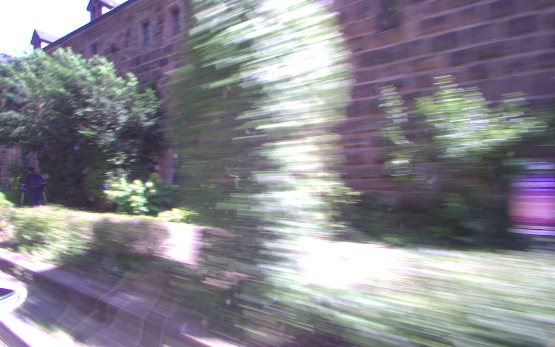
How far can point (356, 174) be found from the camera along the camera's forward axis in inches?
308

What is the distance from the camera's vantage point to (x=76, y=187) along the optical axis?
11.8 metres

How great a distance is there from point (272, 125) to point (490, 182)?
5.17m

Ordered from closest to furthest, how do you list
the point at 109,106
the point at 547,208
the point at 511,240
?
the point at 547,208
the point at 511,240
the point at 109,106

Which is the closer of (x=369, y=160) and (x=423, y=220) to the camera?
(x=423, y=220)

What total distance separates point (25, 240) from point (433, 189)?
7.50 m

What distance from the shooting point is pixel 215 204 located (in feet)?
6.70

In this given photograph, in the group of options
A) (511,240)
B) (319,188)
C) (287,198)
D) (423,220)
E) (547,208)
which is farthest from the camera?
(423,220)

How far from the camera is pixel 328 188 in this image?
224cm

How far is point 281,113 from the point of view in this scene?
5.50ft

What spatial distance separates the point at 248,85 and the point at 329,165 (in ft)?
3.12

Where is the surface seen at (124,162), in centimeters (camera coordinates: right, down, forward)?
(-602, -61, 1111)

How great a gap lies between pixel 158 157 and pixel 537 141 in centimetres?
1150

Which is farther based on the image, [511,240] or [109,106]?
[109,106]

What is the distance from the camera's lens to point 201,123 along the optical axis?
7.64 ft

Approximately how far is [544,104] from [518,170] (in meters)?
2.62

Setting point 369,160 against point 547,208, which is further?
point 369,160

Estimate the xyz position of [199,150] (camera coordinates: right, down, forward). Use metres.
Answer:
(-0.68, -0.23, 2.46)

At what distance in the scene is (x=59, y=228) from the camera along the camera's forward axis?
4.65m

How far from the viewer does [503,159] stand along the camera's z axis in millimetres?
4591

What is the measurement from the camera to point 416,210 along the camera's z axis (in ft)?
23.1

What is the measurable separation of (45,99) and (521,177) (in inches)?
567

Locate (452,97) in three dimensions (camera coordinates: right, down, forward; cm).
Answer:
(297, -133, 482)
